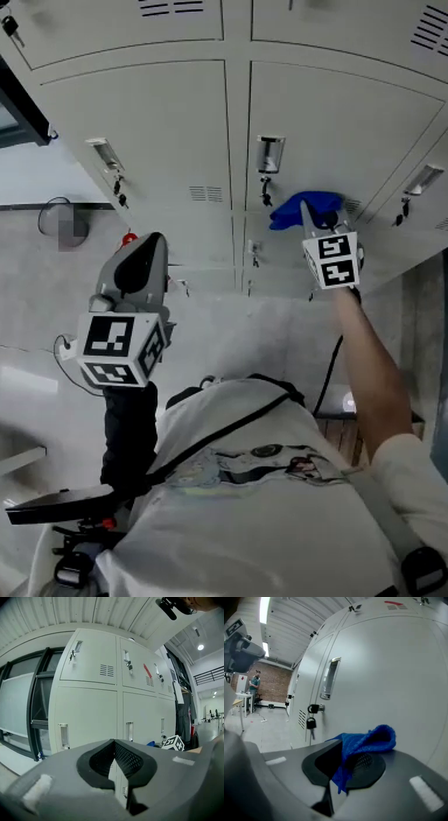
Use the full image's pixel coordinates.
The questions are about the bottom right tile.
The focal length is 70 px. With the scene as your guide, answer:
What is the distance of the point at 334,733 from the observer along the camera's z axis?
5.13 inches

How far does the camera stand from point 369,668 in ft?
0.291

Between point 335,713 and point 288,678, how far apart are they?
16.640 feet

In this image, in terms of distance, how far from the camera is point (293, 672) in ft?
11.876

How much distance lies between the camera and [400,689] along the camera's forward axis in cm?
6.0

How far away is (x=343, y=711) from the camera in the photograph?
118 mm

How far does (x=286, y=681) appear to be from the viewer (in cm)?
362.0

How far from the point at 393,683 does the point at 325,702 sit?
134 millimetres

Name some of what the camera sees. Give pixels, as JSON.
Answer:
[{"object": "person", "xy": [255, 684]}, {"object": "blue cloth", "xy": [367, 743]}]

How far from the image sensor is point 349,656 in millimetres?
117

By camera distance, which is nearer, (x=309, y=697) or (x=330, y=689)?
(x=330, y=689)

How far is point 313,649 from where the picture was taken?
0.258m

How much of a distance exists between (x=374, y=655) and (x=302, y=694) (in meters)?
0.261

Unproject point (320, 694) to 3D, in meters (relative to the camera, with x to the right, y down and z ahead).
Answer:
(-0.041, -0.038, 0.170)

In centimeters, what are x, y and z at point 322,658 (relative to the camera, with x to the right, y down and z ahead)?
(-4.8, -16.4, 18.6)

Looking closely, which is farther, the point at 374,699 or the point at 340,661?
the point at 340,661

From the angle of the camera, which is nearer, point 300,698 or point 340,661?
point 340,661

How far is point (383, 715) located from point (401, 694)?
36mm
